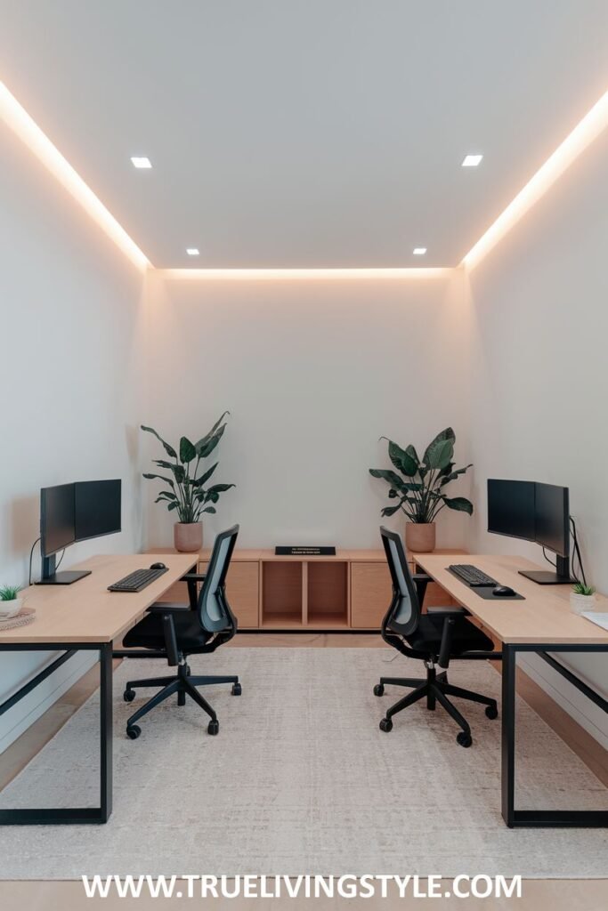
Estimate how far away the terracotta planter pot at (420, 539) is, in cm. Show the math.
Edge pixels: (420, 523), (420, 553)
Real span ≈ 26.8 cm
Span in the image = 553 - 523 = 30 px
Focal length ≈ 530 px
Depth = focal length * real span / span in the image = 530 * 26.8 / 30 = 473.5 cm
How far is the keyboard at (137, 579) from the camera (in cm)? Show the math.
Edge pixels: (113, 592), (163, 564)
Real span ≈ 31.7 cm
Span in the image = sqrt((163 - 113)^2 + (592 - 564)^2) = 57 px
Depth = focal length * real span / span in the image = 530 * 31.7 / 57 = 294.8 cm
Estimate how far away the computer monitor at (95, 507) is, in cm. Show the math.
Edge pixels: (97, 480), (97, 537)
Real span ≈ 36.5 cm
Span in the image = 537 - 480 = 57 px
Depth = focal length * real span / span in the image = 530 * 36.5 / 57 = 339.4 cm
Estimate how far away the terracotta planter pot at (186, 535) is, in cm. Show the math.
Edge pixels: (188, 523), (188, 553)
Real span ≈ 26.8 cm
Span in the image = 553 - 523 = 30 px
Depth = focal length * real span / span in the image = 530 * 26.8 / 30 = 473.5 cm
